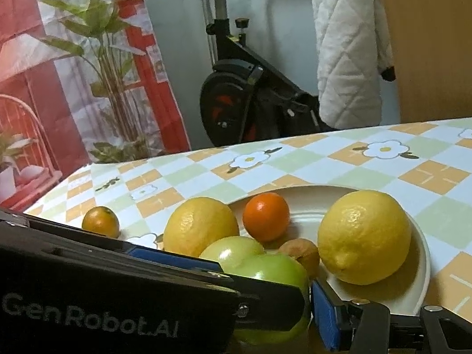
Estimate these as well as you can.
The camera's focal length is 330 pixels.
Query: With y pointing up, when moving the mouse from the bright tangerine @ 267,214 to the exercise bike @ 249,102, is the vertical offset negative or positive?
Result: positive
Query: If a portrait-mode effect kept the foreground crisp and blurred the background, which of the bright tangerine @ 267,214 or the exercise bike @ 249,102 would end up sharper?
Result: the bright tangerine
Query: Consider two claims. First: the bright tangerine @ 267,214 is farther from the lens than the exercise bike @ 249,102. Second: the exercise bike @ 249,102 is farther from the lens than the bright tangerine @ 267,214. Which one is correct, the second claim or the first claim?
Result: the second claim
